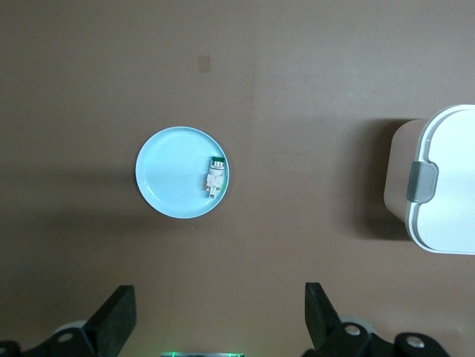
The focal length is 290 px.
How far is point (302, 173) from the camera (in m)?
0.591
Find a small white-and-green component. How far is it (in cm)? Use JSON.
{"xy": [215, 178], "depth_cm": 55.4}
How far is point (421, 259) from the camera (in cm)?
63.5
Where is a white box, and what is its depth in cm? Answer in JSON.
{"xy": [448, 149], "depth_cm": 43.3}
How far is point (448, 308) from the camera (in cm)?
66.1
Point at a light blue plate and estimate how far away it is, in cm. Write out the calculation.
Pixel: (167, 190)
Opposite edges: (135, 172), (229, 172)
Size in the image = 229 − 135 = 94 px
Real size ≈ 18.8 cm
Depth = focal length × real size ÷ size in the image = 290 × 18.8 ÷ 94 = 58.0 cm
